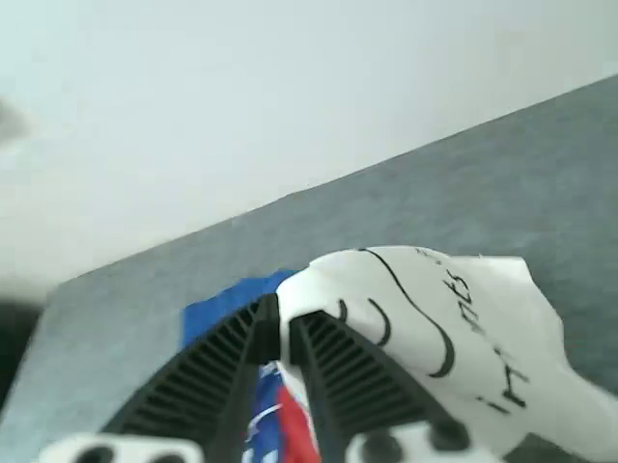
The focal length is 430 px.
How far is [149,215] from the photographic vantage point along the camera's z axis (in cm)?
54.2

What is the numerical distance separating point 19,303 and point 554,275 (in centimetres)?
68.1

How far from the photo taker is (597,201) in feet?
1.230

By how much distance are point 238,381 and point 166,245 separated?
517 mm

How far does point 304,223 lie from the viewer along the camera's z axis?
1.653ft

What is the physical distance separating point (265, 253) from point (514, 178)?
271 millimetres

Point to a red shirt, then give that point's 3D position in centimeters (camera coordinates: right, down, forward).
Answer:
[290, 411], at (-1.4, 14.3, 34.9)

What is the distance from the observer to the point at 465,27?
0.406 m

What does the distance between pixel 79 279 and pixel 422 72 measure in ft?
1.706

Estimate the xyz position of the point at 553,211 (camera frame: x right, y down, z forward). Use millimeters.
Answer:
(217, -18, 385)

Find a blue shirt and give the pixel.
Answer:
(218,310)

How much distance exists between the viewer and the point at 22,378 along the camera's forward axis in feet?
1.751

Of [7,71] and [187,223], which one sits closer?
[7,71]

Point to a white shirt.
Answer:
(434, 327)

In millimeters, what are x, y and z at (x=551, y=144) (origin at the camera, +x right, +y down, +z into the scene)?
(240, -87, 429)

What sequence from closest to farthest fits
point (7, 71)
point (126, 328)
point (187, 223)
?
point (7, 71), point (126, 328), point (187, 223)

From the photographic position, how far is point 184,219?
21.83 inches

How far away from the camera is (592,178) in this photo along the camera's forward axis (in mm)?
389

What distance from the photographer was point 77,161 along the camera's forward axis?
1.559ft
